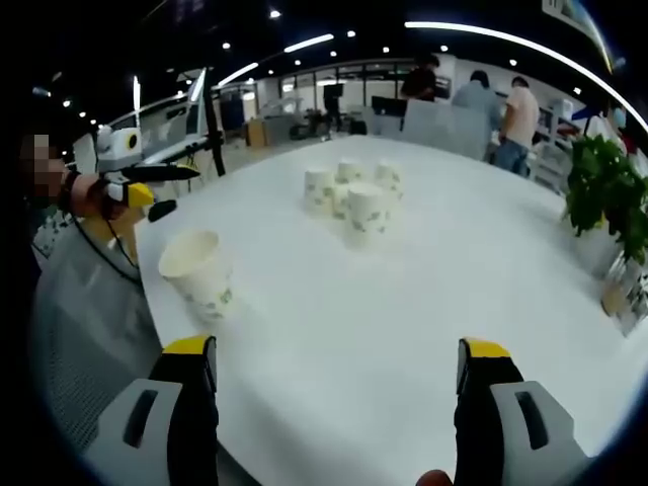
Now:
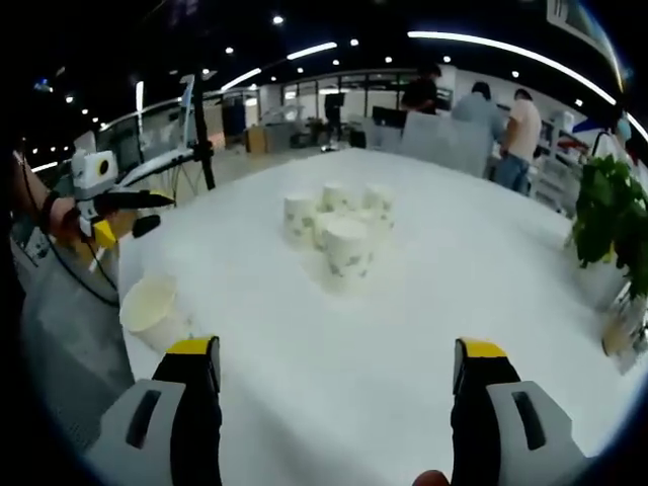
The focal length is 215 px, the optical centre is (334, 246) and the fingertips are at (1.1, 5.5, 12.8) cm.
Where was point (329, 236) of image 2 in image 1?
[352, 196]
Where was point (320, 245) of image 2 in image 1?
[339, 213]
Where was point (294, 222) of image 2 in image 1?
[314, 192]
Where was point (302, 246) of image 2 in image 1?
[321, 215]
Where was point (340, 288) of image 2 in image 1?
[361, 243]
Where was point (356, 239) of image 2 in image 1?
[376, 196]
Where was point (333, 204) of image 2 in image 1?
[348, 177]
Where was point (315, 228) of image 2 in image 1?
[334, 197]
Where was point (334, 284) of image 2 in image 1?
[356, 239]
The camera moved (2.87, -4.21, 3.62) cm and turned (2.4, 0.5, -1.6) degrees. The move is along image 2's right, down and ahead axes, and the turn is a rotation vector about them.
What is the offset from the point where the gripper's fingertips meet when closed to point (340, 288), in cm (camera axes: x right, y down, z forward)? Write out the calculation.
In image 1: (361, 243)
Lens distortion: small
Corrected for the turn = (361, 243) rotated by (-2.4, -0.5, 1.6) degrees = (359, 253)
Parallax in y = 253 - 288 = -35 px
Pixels from centre = 253 - 246 = 7 px
Depth = (focal length · move down - pixels from centre · move ahead) / parallax = (215 · (-4.21) - 7 · 3.62) / (-35) = (-905.15 - 25.34) / (-35) = -930.49 / (-35) = 26.6 cm
Right of the camera = (x - centre x) · depth / focal length = (340 - 334) · 26.6 / 215 = 0.7 cm
Down from the camera = (y - centre y) · depth / focal length = (288 - 246) · 26.6 / 215 = 5.2 cm
From the fingertips = (right, down, depth) - fingertips = (0.7, 5.2, 26.6) - (1.1, 5.5, 12.8) = (-0.4, -0.3, 13.8) cm
Is that point where the fingertips would close? no
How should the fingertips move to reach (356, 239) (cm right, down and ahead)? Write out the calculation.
In image 1: (376, 196)
Lens distortion: small
Corrected for the turn = (376, 196) rotated by (-2.4, -0.5, 1.6) degrees = (375, 207)
Parallax in y = 207 - 239 = -32 px
Pixels from centre = 207 - 246 = -39 px
Depth = (focal length · move down - pixels from centre · move ahead) / parallax = (215 · (-4.21) - (-39) · 3.62) / (-32) = (-905.15 - (-141.18)) / (-32) = -763.97 / (-32) = 23.9 cm
Right of the camera = (x - centre x) · depth / focal length = (356 - 334) · 23.9 / 215 = 2.4 cm
Down from the camera = (y - centre y) · depth / focal length = (239 - 246) · 23.9 / 215 = -0.8 cm
From the fingertips = (right, down, depth) - fingertips = (2.4, -0.8, 23.9) - (1.1, 5.5, 12.8) = (1.3, -6.3, 11.1) cm
Is that point where the fingertips would close? no
